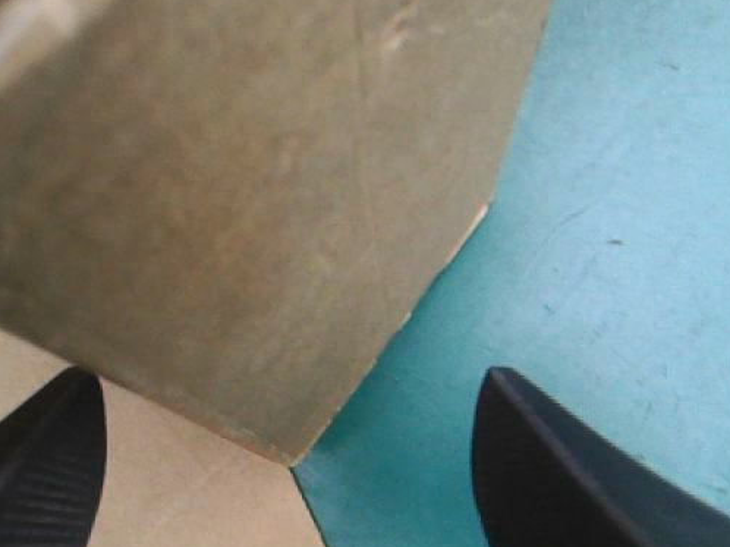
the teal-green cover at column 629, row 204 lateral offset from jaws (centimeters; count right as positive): +10
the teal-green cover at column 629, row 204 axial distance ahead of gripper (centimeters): 10
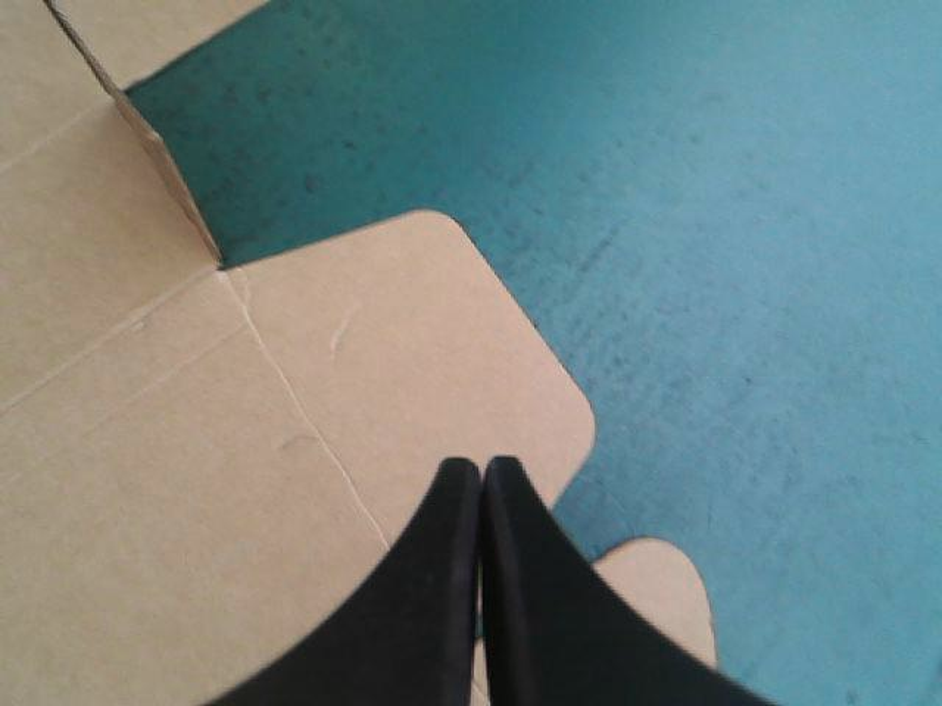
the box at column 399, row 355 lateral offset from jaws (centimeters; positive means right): -3
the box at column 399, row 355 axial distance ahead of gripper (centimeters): 18
